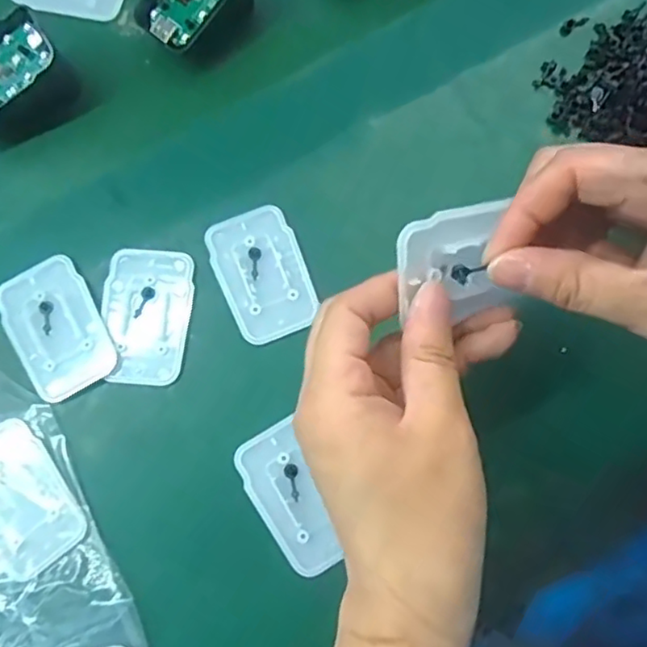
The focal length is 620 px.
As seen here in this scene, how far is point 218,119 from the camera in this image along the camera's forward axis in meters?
0.36

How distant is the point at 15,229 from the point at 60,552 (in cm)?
16.9

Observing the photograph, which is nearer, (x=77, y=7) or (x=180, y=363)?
(x=180, y=363)

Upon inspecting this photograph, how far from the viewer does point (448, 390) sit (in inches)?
8.27

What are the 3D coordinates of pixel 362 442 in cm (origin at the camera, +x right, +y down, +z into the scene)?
(1.2, 3.7, 19.7)

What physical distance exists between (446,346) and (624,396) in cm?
13.8

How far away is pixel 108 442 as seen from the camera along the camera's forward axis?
0.31 m

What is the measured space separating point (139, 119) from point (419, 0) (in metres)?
0.18

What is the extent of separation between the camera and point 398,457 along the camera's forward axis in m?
0.20

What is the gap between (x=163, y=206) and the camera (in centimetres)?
34.5

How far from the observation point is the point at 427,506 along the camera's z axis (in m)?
0.19

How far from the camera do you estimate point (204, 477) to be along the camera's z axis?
0.32 meters

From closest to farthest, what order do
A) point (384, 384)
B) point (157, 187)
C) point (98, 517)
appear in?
point (384, 384), point (98, 517), point (157, 187)

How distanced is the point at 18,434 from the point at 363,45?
28.8cm

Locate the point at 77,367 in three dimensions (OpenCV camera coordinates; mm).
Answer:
(-123, 22, 315)

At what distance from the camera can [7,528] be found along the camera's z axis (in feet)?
0.98

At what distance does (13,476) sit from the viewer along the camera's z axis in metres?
0.31

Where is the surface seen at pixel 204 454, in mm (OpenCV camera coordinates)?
(-60, 66, 316)

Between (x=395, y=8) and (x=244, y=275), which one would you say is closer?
(x=244, y=275)

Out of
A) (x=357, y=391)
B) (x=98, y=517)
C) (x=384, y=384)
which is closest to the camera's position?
(x=357, y=391)

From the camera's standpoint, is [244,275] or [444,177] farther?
[444,177]

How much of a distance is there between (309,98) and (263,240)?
0.10 meters

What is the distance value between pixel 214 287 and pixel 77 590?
155mm
